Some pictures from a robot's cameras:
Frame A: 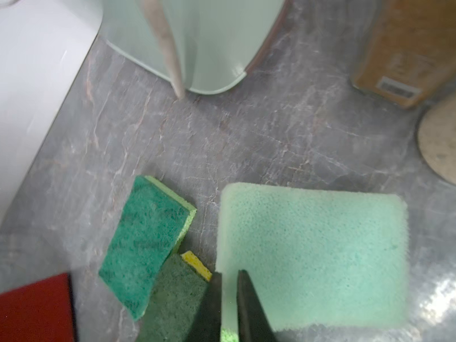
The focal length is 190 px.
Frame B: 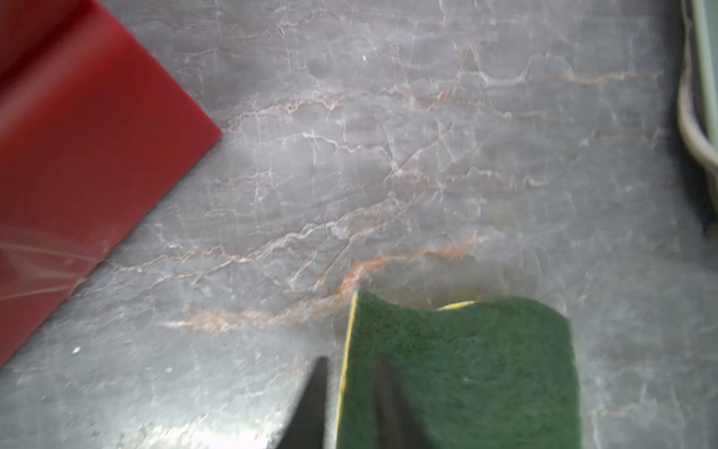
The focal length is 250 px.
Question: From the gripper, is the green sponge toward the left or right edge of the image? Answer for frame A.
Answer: left

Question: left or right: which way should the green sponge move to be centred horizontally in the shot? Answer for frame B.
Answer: left

